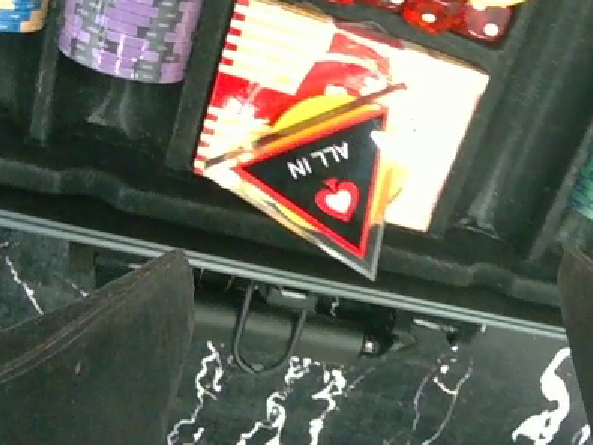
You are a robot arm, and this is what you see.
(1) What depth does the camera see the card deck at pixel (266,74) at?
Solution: 219 mm
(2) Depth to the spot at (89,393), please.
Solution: 102 mm
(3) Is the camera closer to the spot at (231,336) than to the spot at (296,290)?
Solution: no
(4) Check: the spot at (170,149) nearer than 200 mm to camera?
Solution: no
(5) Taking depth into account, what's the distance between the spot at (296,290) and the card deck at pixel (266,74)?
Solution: 78 mm
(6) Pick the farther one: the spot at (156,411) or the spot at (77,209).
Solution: the spot at (77,209)
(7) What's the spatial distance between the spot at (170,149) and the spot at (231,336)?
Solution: 86 mm
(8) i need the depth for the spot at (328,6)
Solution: 220 mm
